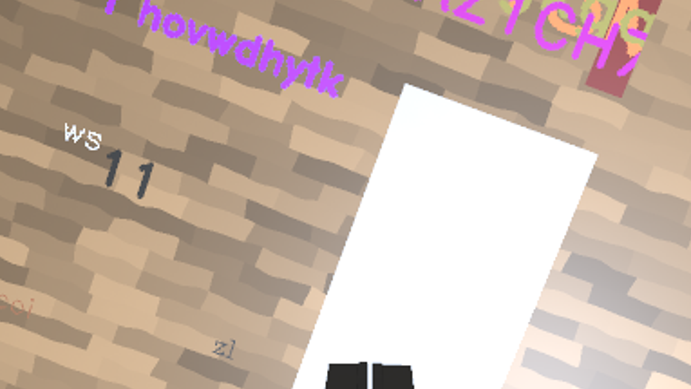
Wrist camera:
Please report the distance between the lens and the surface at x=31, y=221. Depth: 30.9 centimetres.
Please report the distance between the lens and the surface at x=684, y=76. Depth: 27.4 centimetres.
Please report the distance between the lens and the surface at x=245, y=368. Depth: 31.1 centimetres.
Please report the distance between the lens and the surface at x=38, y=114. Depth: 30.1 centimetres.
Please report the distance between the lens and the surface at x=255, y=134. Depth: 29.4 centimetres.
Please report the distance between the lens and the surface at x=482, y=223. Depth: 29.1 centimetres.
